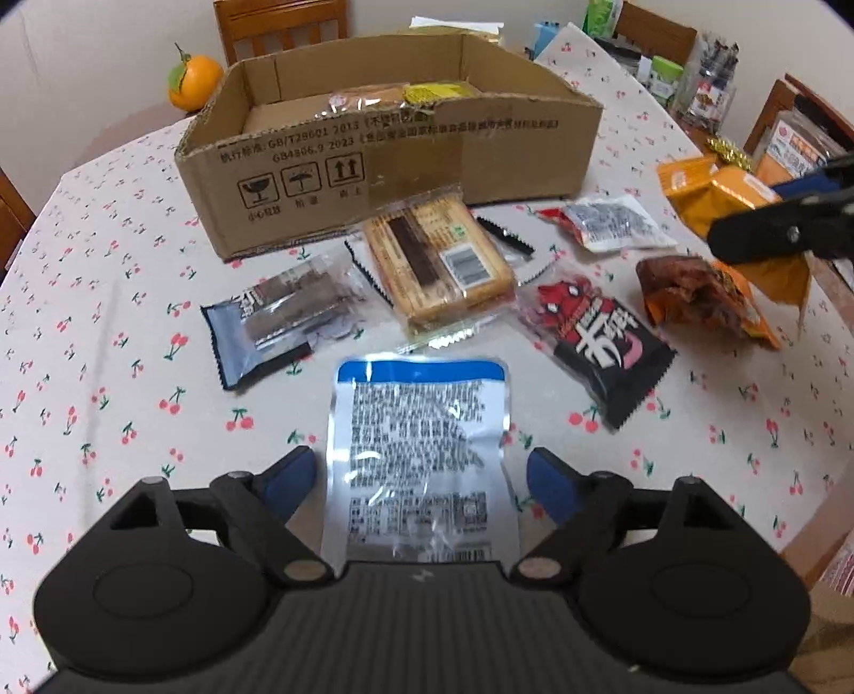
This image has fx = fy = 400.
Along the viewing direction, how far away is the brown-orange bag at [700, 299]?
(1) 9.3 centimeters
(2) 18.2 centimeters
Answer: (2)
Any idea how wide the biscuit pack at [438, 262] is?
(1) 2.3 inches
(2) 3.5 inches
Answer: (1)
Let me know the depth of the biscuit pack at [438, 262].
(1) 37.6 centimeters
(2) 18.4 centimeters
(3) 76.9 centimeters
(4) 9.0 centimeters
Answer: (2)
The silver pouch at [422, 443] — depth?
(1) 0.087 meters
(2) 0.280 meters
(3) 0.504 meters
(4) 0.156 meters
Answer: (4)
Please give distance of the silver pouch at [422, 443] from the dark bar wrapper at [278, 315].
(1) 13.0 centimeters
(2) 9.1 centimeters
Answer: (2)
